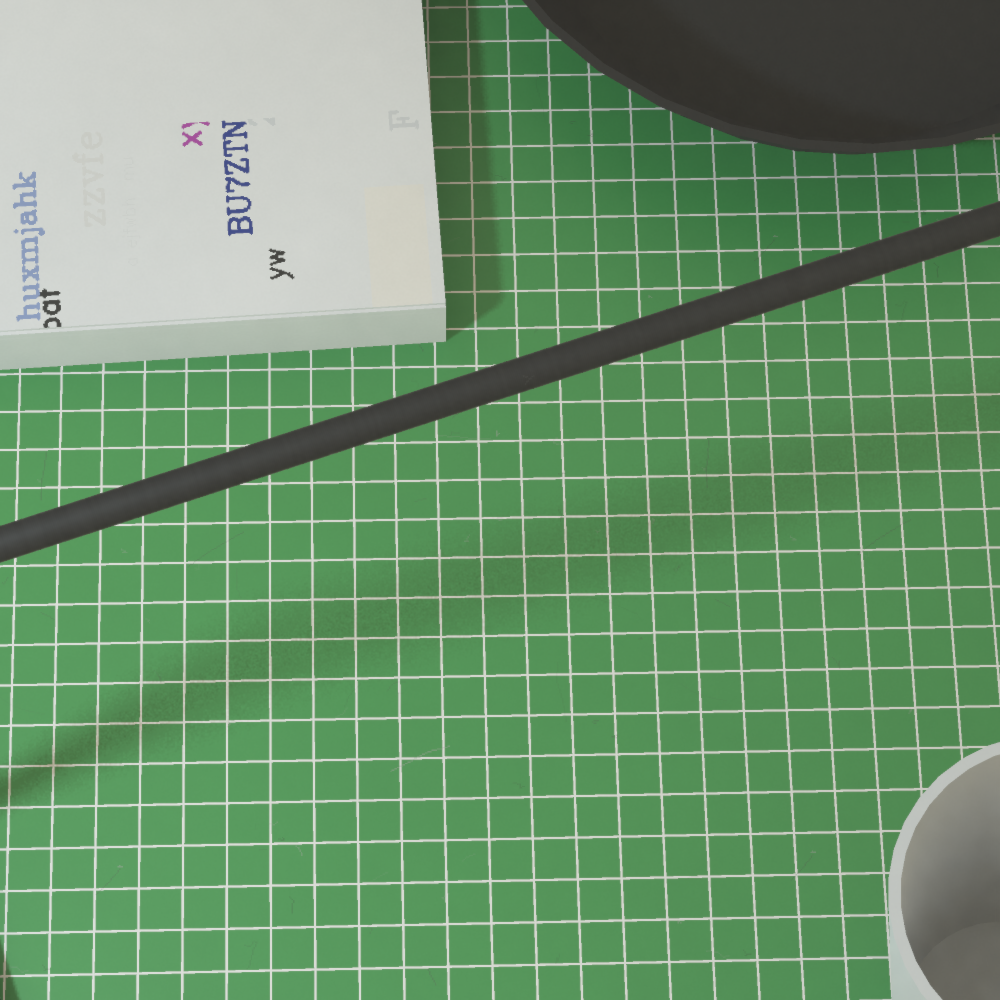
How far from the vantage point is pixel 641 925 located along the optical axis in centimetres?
104.1

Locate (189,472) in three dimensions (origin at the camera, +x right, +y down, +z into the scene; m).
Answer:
(-0.073, -0.006, 0.898)

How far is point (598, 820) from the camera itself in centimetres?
105.2

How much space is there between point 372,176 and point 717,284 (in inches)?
4.15

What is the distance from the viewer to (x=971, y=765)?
944mm

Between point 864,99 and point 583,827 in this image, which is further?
point 864,99

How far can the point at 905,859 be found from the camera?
93.8 cm

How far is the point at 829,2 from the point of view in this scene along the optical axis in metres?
1.152

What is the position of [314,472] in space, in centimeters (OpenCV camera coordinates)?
(-5.3, -0.8, 109.3)

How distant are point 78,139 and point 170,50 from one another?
0.039m

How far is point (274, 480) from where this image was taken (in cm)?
109.1

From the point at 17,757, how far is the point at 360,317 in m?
0.158

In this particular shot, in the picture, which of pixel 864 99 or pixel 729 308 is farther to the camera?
pixel 864 99

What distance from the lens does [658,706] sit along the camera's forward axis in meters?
1.066

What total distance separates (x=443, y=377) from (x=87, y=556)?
11.5 centimetres

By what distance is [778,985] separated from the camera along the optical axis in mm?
1035

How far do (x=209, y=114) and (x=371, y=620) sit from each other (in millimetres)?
158

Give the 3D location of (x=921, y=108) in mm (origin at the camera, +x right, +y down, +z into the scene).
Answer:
(125, -116, 1138)

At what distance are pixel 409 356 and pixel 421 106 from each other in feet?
0.240

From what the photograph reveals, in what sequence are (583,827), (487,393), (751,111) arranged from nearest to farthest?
(487,393) < (583,827) < (751,111)

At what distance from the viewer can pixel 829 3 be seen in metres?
1.152

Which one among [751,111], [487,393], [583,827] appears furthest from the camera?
[751,111]

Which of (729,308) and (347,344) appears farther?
(347,344)
